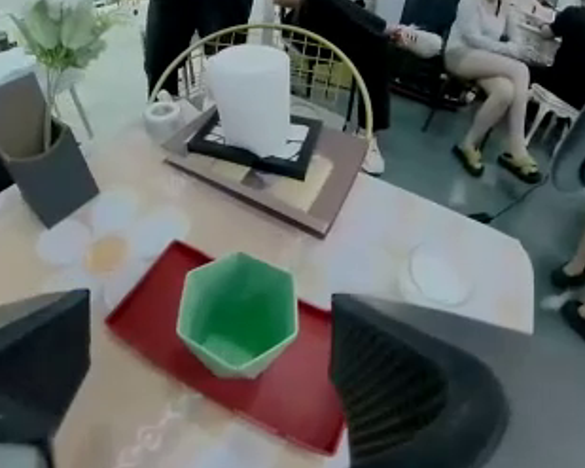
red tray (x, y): (309, 393)
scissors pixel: Not in view.
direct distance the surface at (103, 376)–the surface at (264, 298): 5.7 in.
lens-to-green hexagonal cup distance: 8.5 in.
